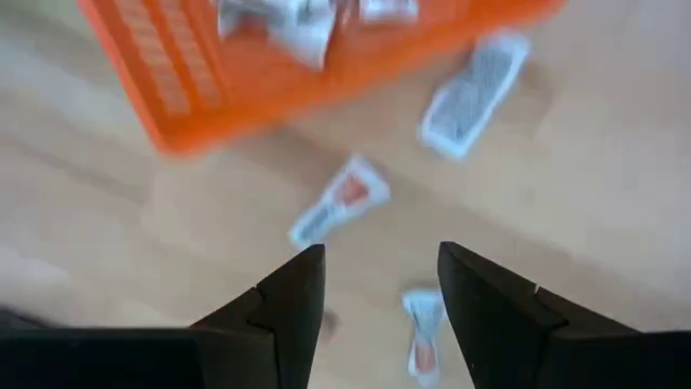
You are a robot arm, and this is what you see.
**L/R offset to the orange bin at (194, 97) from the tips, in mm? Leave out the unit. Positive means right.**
-77

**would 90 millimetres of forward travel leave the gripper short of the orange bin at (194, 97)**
no

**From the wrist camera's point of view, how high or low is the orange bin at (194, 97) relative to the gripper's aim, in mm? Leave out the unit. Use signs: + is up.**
42

